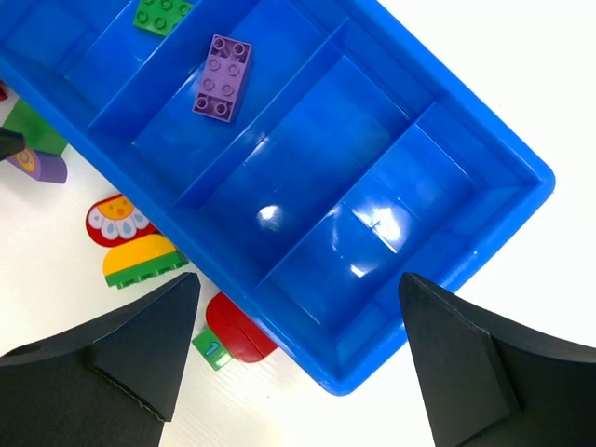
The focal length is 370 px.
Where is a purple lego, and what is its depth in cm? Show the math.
Location: (228, 60)
Opposite edges: (212, 116), (235, 40)
Apparent size = sqrt((235 - 212)**2 + (116 - 40)**2) = 79 px
Physical size ~ 6.2 cm
Distance from the camera = focal length * physical size / apparent size = 370 * 6.2 / 79 = 29.0 cm
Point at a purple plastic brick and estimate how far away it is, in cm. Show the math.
Location: (44, 167)
Opposite edges: (34, 178), (40, 153)
Apparent size = sqrt((40 - 34)**2 + (178 - 153)**2) = 26 px
Physical size ~ 2.1 cm
Distance from the camera = focal length * physical size / apparent size = 370 * 2.1 / 26 = 29.9 cm
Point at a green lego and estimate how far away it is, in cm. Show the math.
Location: (208, 344)
Opposite edges: (199, 334), (225, 364)
Apparent size = sqrt((225 - 199)**2 + (364 - 334)**2) = 40 px
Physical size ~ 3.2 cm
Distance from the camera = focal length * physical size / apparent size = 370 * 3.2 / 40 = 29.6 cm
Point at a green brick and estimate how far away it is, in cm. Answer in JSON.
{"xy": [23, 120], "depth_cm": 28.9}
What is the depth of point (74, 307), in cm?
32.5
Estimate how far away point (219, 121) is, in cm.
30.8
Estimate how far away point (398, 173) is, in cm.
30.6
